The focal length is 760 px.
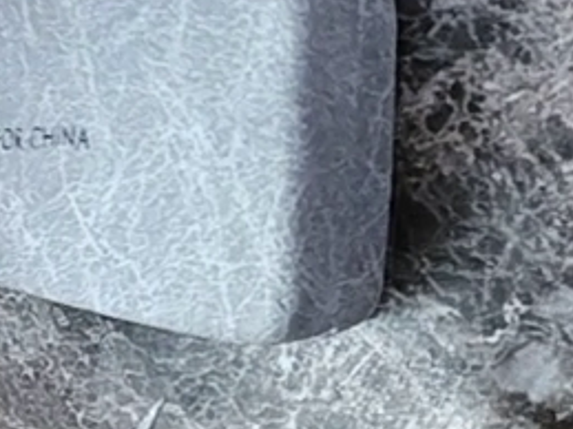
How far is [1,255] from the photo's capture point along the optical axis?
0.151 meters

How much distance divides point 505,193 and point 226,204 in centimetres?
4.7

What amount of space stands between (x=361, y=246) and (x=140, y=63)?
0.048 meters

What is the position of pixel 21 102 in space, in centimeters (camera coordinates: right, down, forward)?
(-5.4, -2.2, 14.5)

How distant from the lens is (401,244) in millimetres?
136

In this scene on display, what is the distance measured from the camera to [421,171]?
0.436ft

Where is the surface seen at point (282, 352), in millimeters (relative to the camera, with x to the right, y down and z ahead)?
(-1, 28, 152)

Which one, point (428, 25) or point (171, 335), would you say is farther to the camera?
point (171, 335)

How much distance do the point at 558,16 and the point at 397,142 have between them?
0.037 meters

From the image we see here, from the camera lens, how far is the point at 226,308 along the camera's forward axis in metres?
0.115

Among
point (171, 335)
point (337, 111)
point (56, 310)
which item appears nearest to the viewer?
point (337, 111)

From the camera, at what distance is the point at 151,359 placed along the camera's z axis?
17.4 cm

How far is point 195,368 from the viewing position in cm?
16.6

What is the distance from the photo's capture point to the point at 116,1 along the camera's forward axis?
12.8cm

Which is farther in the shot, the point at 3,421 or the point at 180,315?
the point at 3,421

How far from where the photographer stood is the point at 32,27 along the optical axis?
143 mm

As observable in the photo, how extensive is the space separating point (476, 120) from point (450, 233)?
2.0 cm

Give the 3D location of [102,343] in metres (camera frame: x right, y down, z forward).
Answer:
(-0.046, 0.033, 0.184)

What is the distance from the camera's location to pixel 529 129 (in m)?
0.121

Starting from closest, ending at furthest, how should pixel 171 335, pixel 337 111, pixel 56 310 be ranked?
pixel 337 111 < pixel 171 335 < pixel 56 310

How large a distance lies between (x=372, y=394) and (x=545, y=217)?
47 millimetres

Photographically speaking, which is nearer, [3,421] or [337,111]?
[337,111]
